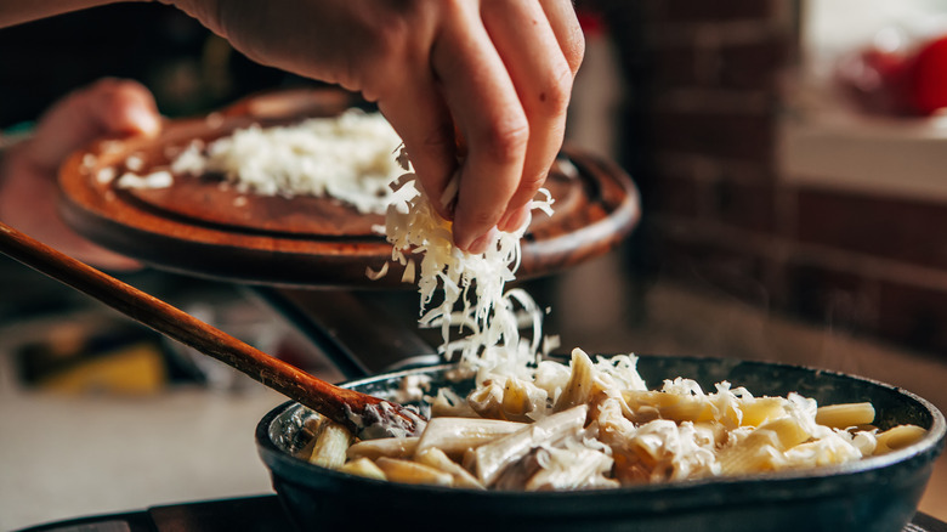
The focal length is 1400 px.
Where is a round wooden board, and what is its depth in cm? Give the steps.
Position in the image: (302, 222)
Opposite edges: (64, 203), (633, 222)
Apparent size = √((633 - 64)² + (222 - 203)²) = 569 px
True size ≈ 28.2 cm
Depth = focal length × true size / apparent size = 1400 × 28.2 / 569 = 69.4 cm
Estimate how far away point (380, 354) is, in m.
0.628
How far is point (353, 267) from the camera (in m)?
0.630
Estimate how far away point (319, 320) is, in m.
0.664
